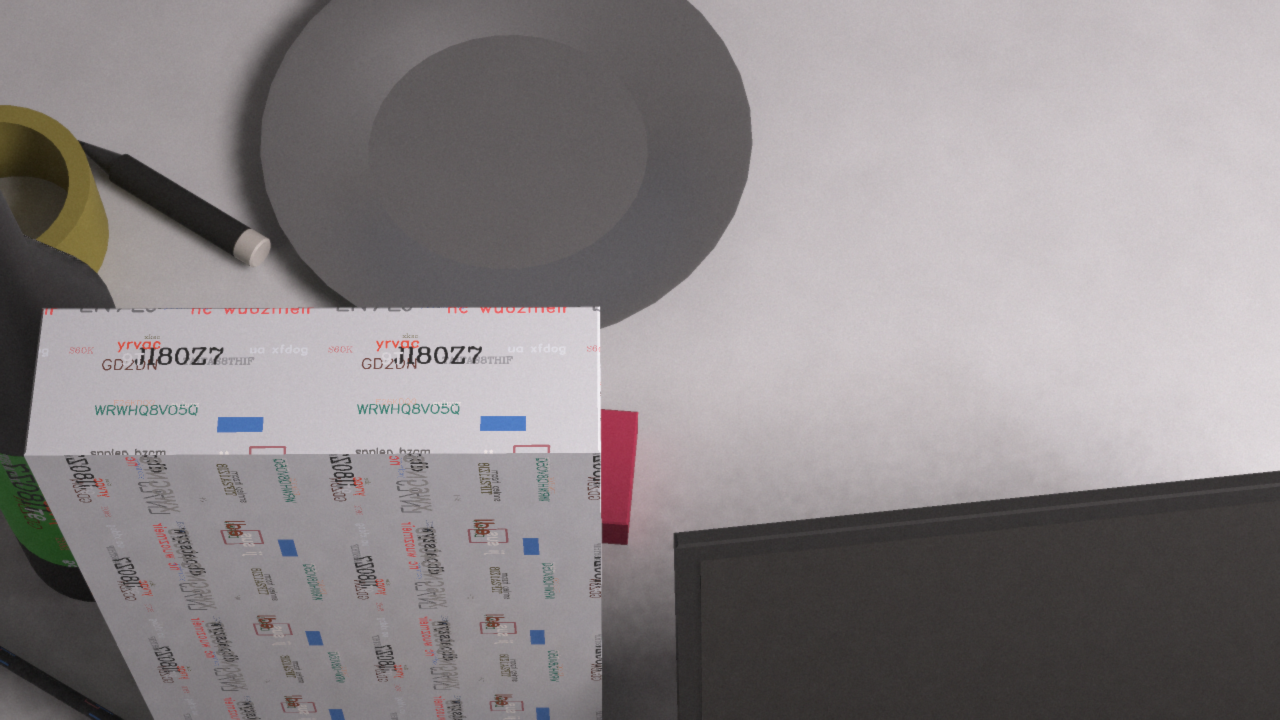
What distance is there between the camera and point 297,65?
46.92 inches

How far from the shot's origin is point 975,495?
110.2cm

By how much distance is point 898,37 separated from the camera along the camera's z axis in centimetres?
122.7

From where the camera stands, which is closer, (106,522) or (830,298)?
(106,522)

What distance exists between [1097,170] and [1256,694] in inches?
12.45

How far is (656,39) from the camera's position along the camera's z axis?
3.965 feet

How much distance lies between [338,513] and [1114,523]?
29.4 centimetres

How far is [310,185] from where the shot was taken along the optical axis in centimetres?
116.3

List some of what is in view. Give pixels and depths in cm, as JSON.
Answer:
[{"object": "box", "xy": [333, 505], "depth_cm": 80.2}, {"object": "marker", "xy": [181, 205], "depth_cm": 115.5}]

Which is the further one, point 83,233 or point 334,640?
point 83,233

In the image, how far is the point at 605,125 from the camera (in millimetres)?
1194

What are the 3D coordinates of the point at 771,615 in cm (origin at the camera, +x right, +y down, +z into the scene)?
(5.0, 9.8, 90.6)

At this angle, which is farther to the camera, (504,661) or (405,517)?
(504,661)

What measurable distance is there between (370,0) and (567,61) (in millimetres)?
106

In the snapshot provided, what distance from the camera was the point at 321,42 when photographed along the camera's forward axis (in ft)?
3.937

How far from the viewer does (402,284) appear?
44.80 inches

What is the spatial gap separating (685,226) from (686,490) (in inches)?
5.35

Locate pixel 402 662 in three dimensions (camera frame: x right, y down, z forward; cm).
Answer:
(-9.3, 11.9, 93.1)
